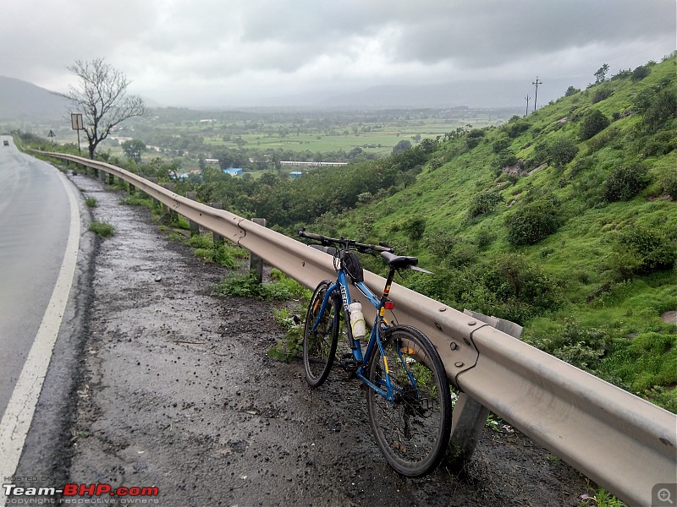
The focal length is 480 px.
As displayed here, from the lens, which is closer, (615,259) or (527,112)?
(615,259)

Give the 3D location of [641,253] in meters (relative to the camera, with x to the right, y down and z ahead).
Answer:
(9.67, -0.01, 15.23)

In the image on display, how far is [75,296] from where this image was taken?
5211 millimetres

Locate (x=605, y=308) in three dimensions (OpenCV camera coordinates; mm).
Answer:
(8273, 1717, 14773)

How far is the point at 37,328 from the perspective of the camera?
430cm

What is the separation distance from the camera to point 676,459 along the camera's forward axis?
1.59 meters

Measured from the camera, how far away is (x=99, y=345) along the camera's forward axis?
3.98 metres

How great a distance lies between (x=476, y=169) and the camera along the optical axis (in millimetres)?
57781

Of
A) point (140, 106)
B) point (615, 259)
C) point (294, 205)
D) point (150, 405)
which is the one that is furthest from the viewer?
point (294, 205)

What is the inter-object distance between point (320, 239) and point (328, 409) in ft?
4.49

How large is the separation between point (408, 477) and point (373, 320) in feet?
3.98

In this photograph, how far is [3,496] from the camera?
7.34 feet

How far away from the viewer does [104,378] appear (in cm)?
343

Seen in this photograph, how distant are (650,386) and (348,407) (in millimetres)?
7210

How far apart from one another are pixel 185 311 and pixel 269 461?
2706 mm

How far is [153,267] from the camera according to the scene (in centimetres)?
670

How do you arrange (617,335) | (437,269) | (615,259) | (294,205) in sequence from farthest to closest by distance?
(294,205)
(437,269)
(615,259)
(617,335)

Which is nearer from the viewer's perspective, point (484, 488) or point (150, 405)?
point (484, 488)

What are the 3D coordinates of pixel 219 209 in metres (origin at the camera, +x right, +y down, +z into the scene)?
(-1.87, -0.68, 7.49)

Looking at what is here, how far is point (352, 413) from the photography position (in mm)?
3195

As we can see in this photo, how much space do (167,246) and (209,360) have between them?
486 cm

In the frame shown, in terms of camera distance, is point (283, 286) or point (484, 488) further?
point (283, 286)

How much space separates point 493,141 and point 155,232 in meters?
61.2
